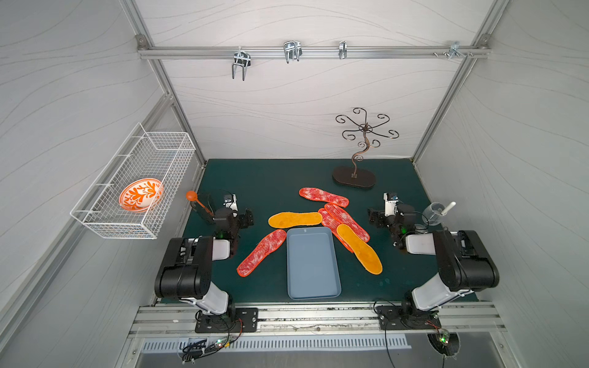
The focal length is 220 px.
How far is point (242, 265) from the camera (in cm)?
86.9
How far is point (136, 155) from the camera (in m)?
0.73
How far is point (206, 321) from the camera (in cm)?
67.7
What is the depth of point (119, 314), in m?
0.69
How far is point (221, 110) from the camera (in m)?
1.03
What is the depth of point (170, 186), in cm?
67.6
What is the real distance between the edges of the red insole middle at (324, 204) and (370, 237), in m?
0.24
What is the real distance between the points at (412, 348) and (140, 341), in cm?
86.6
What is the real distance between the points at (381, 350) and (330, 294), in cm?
21.8
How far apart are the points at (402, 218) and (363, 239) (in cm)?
22.9
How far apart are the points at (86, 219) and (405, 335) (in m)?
0.98
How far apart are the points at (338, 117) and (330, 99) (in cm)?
12.3
